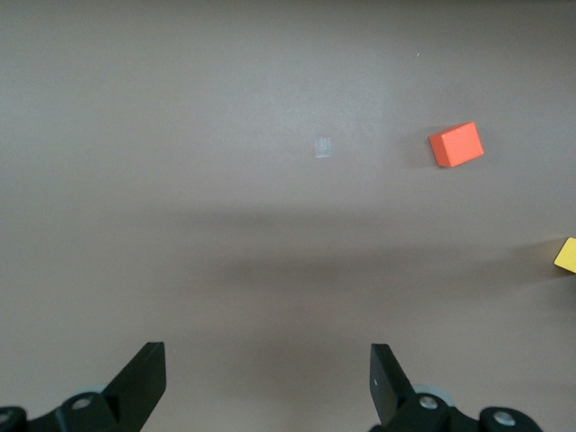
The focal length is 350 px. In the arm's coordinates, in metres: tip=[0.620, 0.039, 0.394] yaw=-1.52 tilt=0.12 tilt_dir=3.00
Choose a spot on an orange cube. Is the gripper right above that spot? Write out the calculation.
Orange cube: at (456, 144)
Spot straight below the gripper: (289, 208)
Offset right in the picture ≈ 0.239 m
Offset up in the picture ≈ 0.097 m
Picture right, in the arm's axes = (cos(yaw), sin(yaw)) = (cos(-1.52), sin(-1.52)) = (0.051, -0.999)
Picture up, in the arm's axes = (-sin(yaw), cos(yaw)) = (0.999, 0.051)
Move = offset right * picture right + offset up * picture up = 0.239 * (0.051, -0.999) + 0.097 * (0.999, 0.051) = (0.109, -0.234) m
Target = tip + move = (0.620, 0.039) + (0.109, -0.234) = (0.729, -0.195) m
Length of the move = sqrt(0.109^2 + (-0.234)^2) = 0.258 m
Lined up (within 0.02 m)? 0.258 >= 0.02, so no
